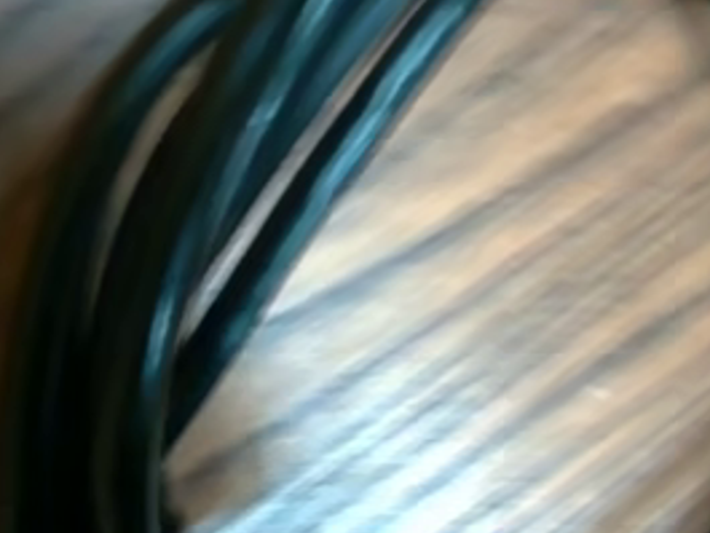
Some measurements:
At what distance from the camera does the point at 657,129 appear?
12.1 cm
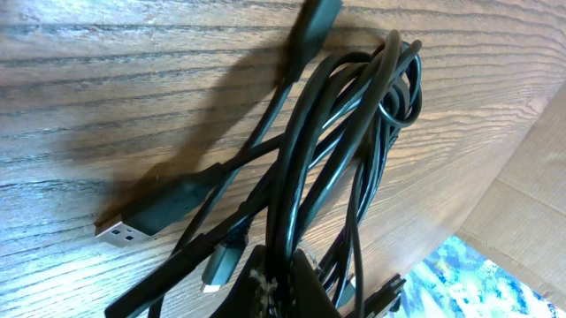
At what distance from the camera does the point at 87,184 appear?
9.1 cm
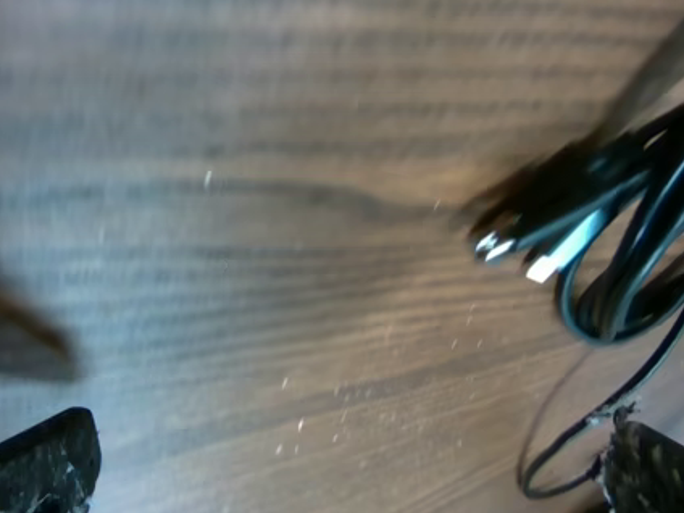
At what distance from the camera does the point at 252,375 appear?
12.7 cm
